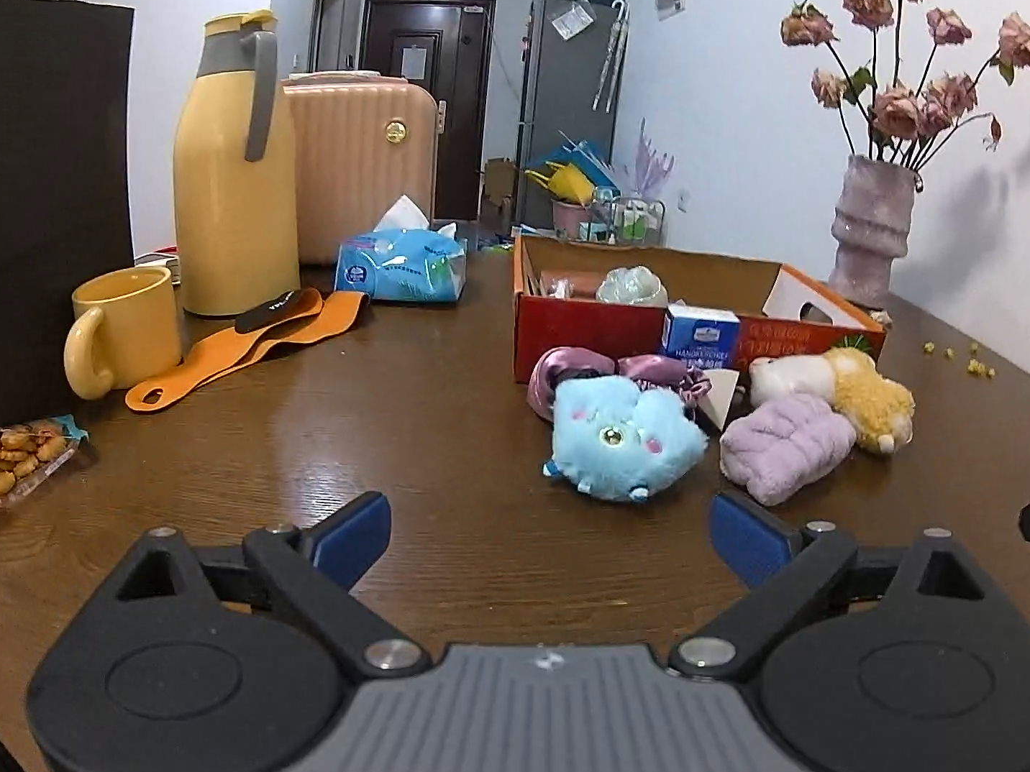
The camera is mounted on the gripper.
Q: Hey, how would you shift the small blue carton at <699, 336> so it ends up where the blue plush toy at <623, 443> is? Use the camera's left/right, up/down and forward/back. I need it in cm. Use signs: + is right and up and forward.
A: (-6.6, -6.3, -8.6)
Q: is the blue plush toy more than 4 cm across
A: Yes.
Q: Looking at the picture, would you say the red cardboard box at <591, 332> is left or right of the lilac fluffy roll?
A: left
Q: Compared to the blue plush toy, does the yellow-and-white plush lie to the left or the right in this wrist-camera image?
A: right
